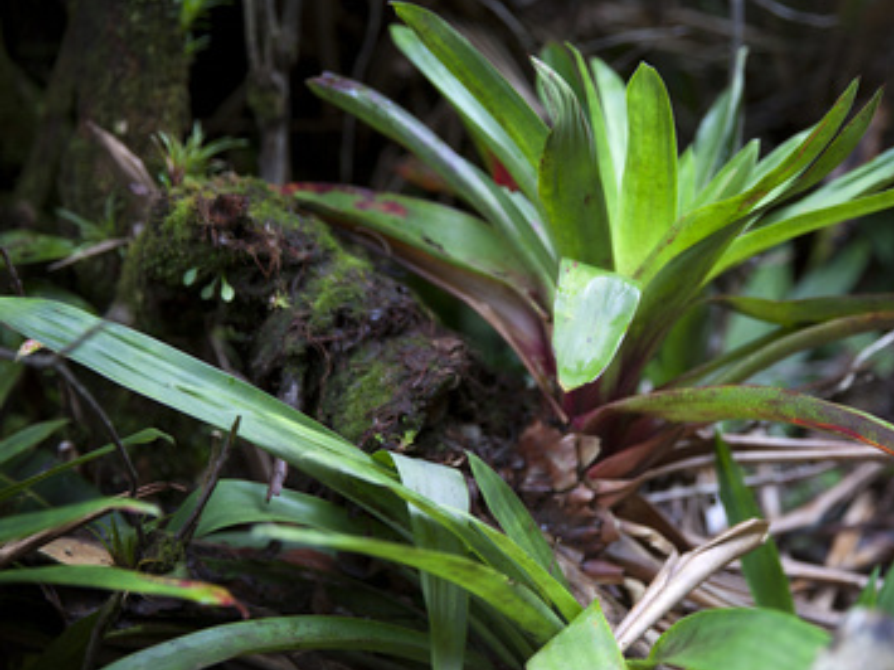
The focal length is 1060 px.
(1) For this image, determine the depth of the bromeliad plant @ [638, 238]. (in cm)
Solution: Approx. 71.4 cm
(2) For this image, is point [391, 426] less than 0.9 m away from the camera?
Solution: Yes
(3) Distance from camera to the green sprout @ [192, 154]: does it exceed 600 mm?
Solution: Yes
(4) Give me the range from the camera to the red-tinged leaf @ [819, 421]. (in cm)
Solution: Approx. 63.0 cm
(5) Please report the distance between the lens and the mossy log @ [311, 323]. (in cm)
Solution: Approx. 69.7 cm
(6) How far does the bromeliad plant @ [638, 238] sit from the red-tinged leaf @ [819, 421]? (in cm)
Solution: Approx. 17.6 cm
